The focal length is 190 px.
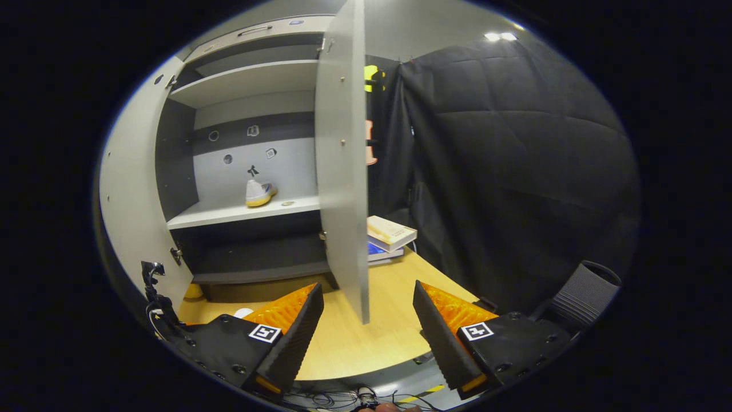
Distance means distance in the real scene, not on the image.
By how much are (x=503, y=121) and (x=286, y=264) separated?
0.981 metres

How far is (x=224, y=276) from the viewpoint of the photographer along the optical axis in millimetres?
363

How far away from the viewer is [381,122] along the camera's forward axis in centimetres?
96.7

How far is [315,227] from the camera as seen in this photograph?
2.328 ft

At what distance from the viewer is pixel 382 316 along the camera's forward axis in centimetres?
40.5

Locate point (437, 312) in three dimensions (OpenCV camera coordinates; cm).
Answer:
(4.5, 7.2, 9.0)

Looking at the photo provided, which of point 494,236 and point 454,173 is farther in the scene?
point 454,173

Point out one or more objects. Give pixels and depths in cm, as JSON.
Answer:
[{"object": "shelf", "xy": [229, 213], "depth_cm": 35.7}]

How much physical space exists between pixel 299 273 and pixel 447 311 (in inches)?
16.79

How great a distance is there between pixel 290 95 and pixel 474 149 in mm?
815

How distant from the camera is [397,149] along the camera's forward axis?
1044mm

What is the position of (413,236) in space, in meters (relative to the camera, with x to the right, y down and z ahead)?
(0.194, 0.123, 0.719)

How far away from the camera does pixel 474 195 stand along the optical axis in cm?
72.6

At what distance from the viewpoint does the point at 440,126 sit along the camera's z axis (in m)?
0.777

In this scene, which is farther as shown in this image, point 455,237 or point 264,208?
point 455,237

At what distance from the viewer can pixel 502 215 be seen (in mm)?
612

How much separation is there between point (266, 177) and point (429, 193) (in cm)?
86.2

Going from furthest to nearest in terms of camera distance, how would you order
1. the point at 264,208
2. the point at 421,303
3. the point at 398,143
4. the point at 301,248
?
the point at 398,143 → the point at 301,248 → the point at 264,208 → the point at 421,303
